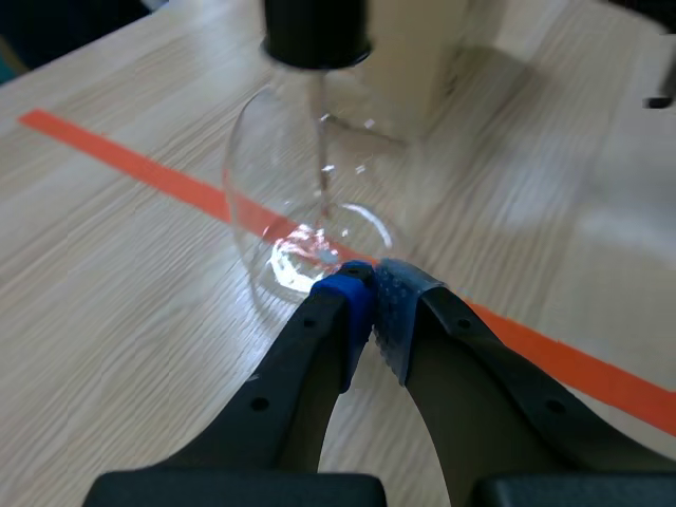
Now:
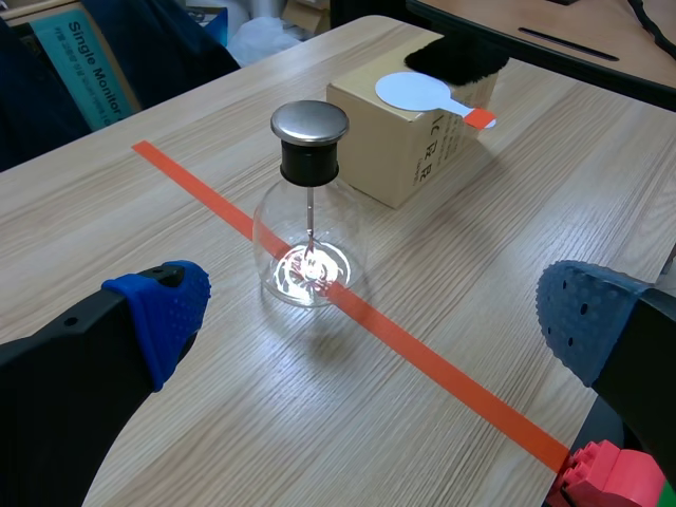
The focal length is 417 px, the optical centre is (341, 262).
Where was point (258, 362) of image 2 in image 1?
hidden
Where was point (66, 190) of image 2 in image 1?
out of view
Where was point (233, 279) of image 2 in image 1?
[205, 282]
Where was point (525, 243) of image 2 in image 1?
[615, 161]
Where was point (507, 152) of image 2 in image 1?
[539, 57]
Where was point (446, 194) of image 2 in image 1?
[483, 116]
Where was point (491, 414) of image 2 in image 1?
out of view
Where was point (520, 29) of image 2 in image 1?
out of view
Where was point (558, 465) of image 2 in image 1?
out of view
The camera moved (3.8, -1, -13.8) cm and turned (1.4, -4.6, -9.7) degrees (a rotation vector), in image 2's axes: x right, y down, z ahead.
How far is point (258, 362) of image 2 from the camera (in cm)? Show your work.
Match in image 1: hidden, so can't triangulate
Estimated depth ≈ 31.9 cm
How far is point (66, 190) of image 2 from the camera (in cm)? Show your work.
Match in image 1: out of view, so can't triangulate
Estimated depth ≈ 43.9 cm
